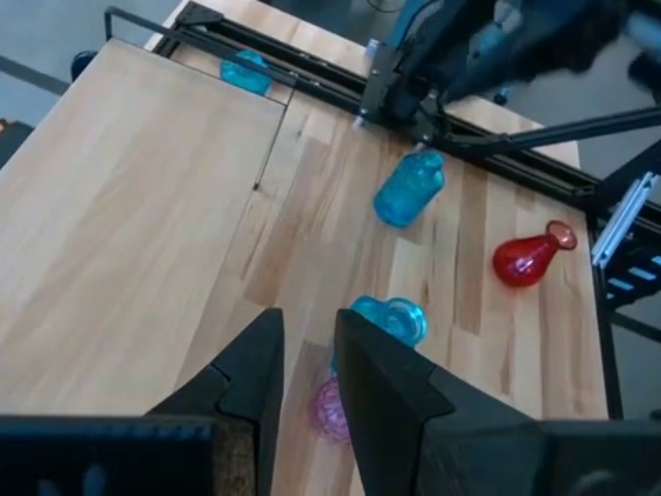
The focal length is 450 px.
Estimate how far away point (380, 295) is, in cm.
56.8
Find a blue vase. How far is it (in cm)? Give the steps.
Position in the image: (416, 181)
Edge pixels: (382, 220), (438, 154)
Apparent size = sqrt((438 - 382)**2 + (220 - 154)**2) = 87 px
Real size ~ 11.6 cm
Depth = focal length * real size / apparent size = 450 * 11.6 / 87 = 60.0 cm
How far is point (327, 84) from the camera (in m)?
0.726
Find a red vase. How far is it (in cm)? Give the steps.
Position in the image: (523, 255)
Edge pixels: (528, 238), (544, 273)
Apparent size = sqrt((544 - 528)**2 + (273 - 238)**2) = 38 px
Real size ~ 5.3 cm
Depth = focal length * real size / apparent size = 450 * 5.3 / 38 = 62.8 cm
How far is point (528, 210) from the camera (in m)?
0.719
